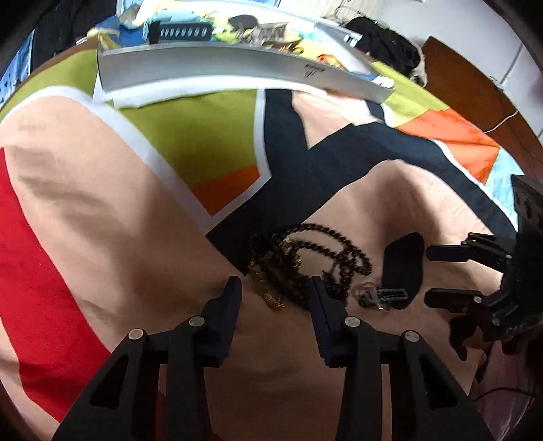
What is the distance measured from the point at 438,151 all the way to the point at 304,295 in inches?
12.40

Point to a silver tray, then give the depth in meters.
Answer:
(238, 68), 0.126 meters

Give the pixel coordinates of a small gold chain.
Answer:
(268, 299)

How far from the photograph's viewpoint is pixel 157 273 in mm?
102

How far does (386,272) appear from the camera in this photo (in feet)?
0.57

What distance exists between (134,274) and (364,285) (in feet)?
0.57

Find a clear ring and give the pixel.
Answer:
(384, 295)

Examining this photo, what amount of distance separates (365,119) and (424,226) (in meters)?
0.15

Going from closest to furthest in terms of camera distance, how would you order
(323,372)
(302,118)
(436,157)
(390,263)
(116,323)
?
(116,323)
(323,372)
(302,118)
(390,263)
(436,157)

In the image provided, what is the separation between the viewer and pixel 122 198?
0.10 meters

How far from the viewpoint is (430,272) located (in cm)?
18.4

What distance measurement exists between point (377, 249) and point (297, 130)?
0.13 meters

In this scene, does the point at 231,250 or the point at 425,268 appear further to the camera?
the point at 425,268

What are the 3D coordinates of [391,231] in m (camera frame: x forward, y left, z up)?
(0.189, -0.121, -0.003)

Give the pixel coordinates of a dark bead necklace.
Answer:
(316, 258)

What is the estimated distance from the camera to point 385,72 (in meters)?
0.36

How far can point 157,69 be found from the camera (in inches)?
3.76

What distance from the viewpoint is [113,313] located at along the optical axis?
3.19 inches

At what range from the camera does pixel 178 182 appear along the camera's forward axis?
121mm

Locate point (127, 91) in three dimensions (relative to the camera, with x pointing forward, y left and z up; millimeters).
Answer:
(94, 102, 96)

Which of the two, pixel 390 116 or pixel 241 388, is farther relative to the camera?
pixel 390 116
